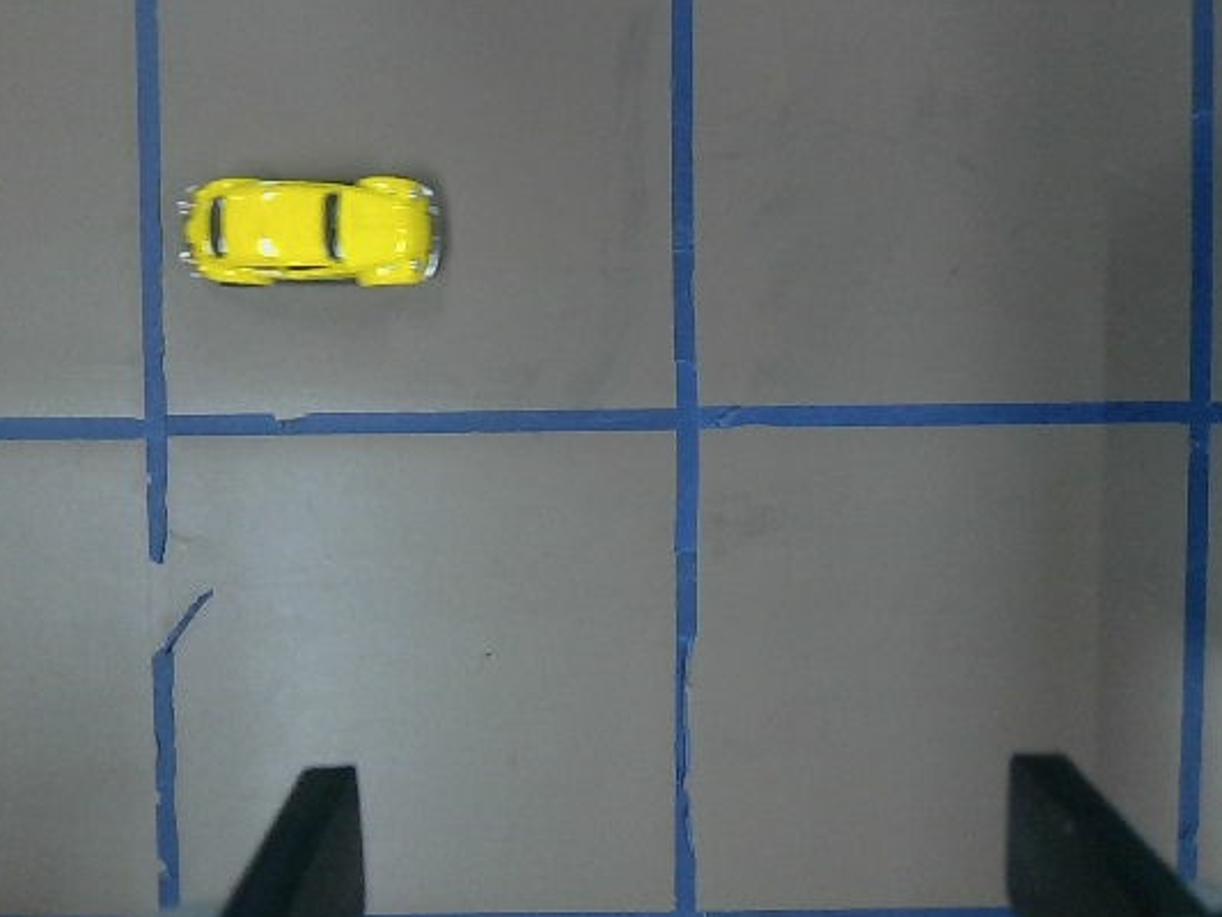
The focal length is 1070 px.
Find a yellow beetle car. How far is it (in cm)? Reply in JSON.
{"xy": [255, 232], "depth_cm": 46.7}
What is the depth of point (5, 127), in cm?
48.7
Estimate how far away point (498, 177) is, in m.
0.489
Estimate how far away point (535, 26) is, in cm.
48.4
